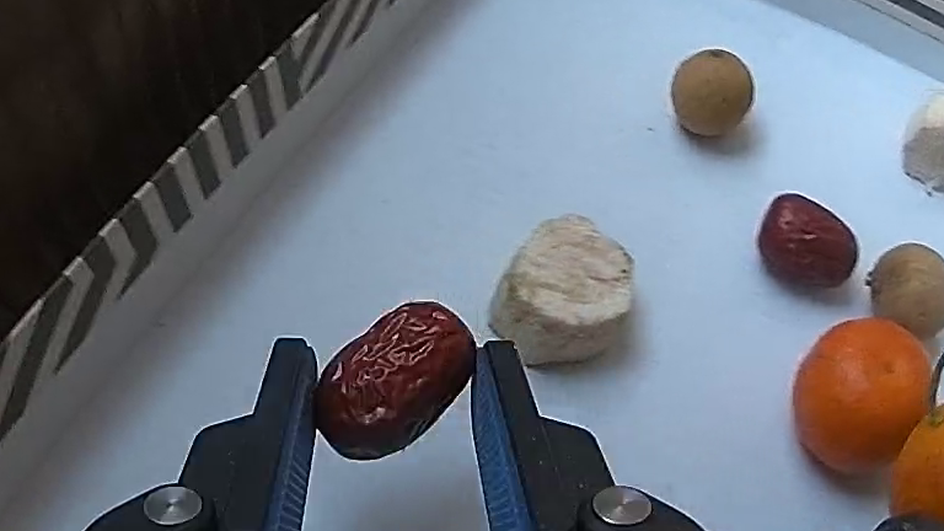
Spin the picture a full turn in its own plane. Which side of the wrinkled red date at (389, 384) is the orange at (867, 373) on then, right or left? right
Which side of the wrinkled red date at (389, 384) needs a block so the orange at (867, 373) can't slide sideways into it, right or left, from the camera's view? right
